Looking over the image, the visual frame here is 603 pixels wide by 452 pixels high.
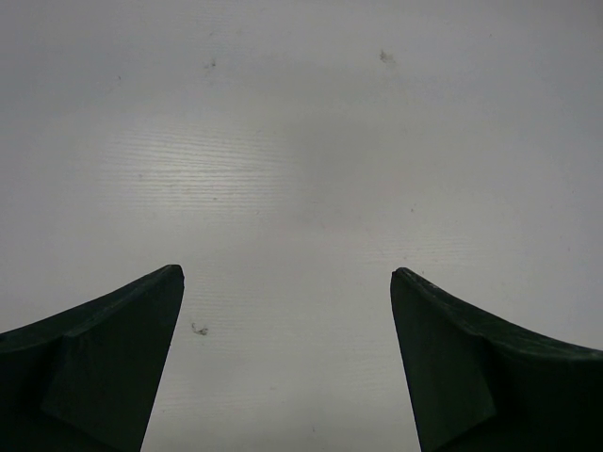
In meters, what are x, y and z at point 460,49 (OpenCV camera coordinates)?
(0.193, -0.216, 0.433)

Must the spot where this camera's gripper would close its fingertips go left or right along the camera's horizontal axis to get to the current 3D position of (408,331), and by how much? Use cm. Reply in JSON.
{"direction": "right", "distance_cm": 4.3}

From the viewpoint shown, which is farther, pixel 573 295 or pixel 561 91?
pixel 561 91

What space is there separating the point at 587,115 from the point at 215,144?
448 mm

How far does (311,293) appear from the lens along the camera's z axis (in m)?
0.372

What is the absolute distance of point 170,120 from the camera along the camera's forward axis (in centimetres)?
37.4

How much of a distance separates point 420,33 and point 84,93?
1.232 ft

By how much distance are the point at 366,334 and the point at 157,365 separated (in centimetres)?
28.2

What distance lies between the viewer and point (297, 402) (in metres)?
0.356

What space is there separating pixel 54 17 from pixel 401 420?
54.0 centimetres

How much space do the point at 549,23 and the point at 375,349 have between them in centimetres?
45.6

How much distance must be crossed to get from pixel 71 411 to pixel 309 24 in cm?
43.3

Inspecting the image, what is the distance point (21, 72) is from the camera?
360 mm

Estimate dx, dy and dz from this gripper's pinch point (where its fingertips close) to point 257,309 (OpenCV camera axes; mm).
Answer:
(-34, 59, 213)

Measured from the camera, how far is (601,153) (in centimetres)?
44.2

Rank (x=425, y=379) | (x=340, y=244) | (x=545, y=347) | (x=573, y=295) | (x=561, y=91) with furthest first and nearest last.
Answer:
(x=561, y=91) > (x=573, y=295) > (x=340, y=244) > (x=425, y=379) > (x=545, y=347)

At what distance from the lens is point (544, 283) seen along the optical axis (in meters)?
0.410

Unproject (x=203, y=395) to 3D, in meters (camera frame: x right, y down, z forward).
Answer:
(-0.089, 0.154, 0.345)

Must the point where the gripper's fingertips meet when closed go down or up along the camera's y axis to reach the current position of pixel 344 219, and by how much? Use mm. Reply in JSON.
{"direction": "up", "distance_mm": 29}

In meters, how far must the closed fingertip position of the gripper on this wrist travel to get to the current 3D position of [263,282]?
0.221

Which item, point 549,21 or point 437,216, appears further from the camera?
point 549,21

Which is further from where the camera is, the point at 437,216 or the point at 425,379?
the point at 437,216

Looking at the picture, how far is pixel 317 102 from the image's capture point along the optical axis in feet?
1.308

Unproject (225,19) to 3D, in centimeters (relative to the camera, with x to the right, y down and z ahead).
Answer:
(-7.8, -23.1, 39.6)

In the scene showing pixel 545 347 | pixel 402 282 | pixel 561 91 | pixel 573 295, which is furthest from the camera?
pixel 561 91

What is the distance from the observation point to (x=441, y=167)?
0.410m

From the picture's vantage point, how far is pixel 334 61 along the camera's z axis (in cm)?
40.7
